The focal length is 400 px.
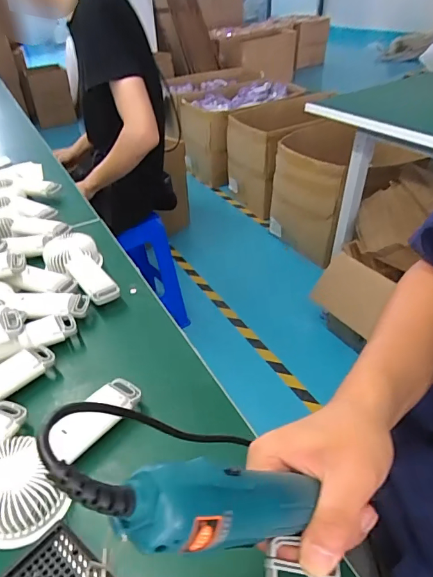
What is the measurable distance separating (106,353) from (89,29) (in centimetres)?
95.4

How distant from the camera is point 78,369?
17.68 inches

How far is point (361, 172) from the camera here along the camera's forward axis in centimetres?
125.8

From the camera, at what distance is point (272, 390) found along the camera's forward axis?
1.510 m

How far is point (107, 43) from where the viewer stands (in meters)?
1.129

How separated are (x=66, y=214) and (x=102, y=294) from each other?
1.286 feet

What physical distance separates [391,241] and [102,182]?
0.819 metres

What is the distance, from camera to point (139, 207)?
1344mm

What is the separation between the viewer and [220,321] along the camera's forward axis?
5.353ft

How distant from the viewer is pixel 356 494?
0.692ft

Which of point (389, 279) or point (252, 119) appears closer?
point (389, 279)

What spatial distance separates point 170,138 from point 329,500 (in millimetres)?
2055

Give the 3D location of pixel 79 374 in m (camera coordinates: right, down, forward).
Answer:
(-0.160, 0.103, 0.441)

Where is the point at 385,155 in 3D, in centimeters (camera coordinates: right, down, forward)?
(61.0, -46.1, 166.1)

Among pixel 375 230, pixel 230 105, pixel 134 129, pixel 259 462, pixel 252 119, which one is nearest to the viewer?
pixel 259 462

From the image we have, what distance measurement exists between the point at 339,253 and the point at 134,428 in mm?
1169

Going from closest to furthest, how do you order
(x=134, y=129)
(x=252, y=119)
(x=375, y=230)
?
(x=134, y=129), (x=375, y=230), (x=252, y=119)

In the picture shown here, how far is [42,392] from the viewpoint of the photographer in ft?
1.374

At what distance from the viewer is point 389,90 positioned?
1.385m

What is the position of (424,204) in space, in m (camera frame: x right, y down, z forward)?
(0.547, -0.205, 1.197)

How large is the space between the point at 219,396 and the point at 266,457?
0.188 m

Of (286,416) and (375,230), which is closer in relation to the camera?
(375,230)

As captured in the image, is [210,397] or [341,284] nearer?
[210,397]
